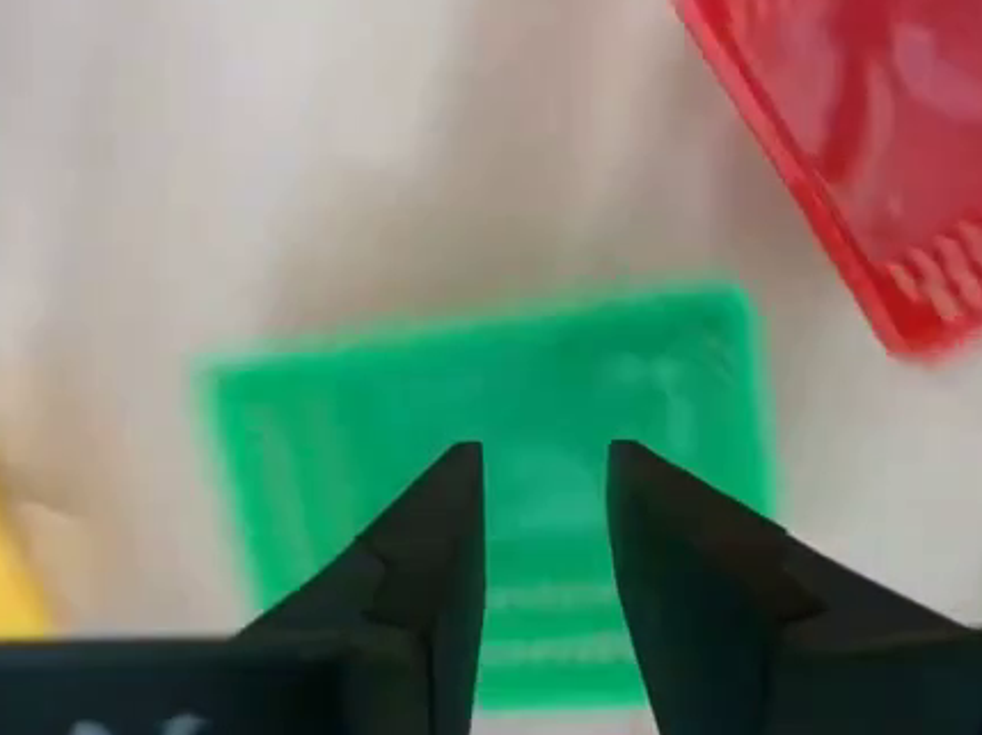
If I'm looking through this camera, how far away is the red basket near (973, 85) in cm?
21.1 cm
am i left of the red basket
(Y/N)
Y
